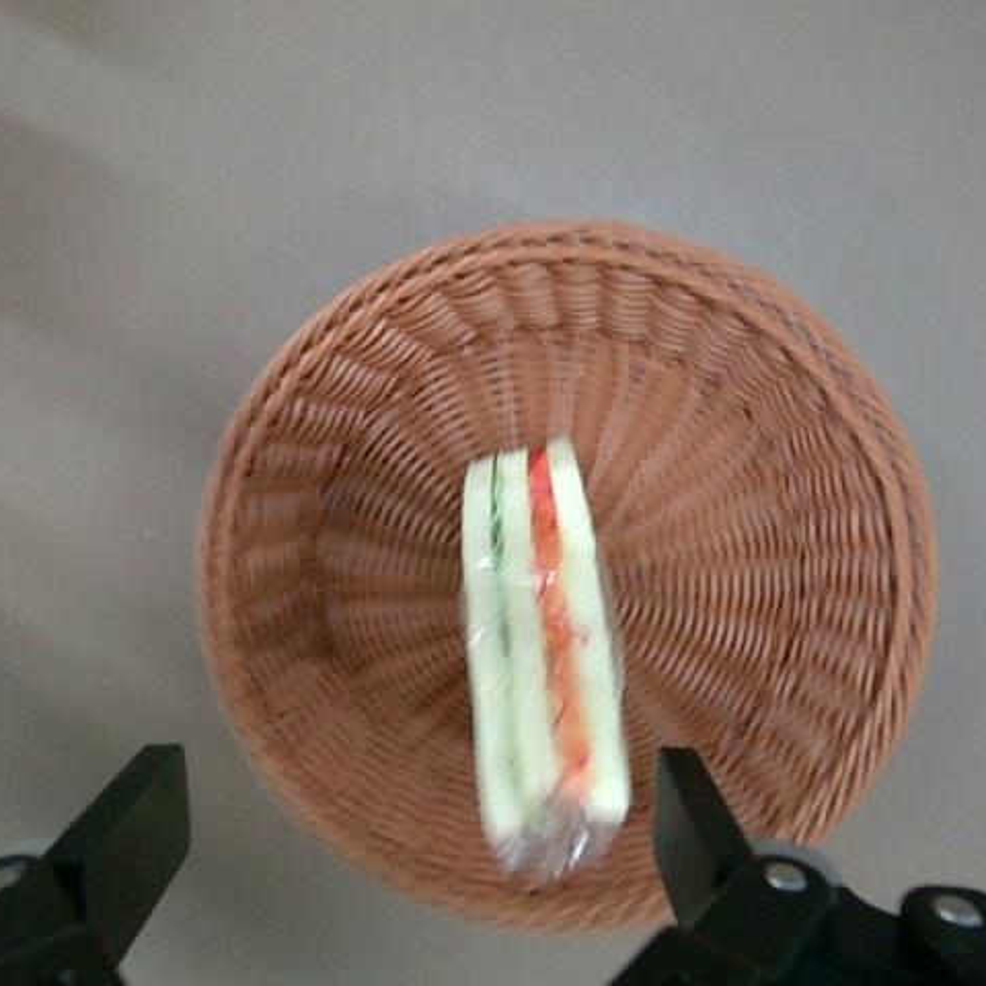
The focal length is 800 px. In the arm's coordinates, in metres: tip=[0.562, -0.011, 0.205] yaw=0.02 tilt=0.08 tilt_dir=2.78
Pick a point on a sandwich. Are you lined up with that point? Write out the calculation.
Sandwich: at (541, 648)
Where the gripper would land: (480, 595)
Error right in the picture ~ 0.023 m
Error up in the picture ~ -0.015 m
Picture right, in the arm's axes = (cos(yaw), sin(yaw)) = (cos(0.02), sin(0.02)) = (1.000, 0.020)
Picture up, in the arm's axes = (-sin(yaw), cos(yaw)) = (-0.020, 1.000)
Move = error right * picture right + error up * picture up = 0.023 * (1.000, 0.020) + (-0.015) * (-0.020, 1.000) = (0.023, -0.015) m
New position = tip + move = (0.562, -0.011) + (0.023, -0.015) = (0.585, -0.026) m
Distance to move = sqrt(0.023**2 + (-0.015)**2) = 0.027 m
Lined up (within 0.02 m)? 0.027 >= 0.02, so no
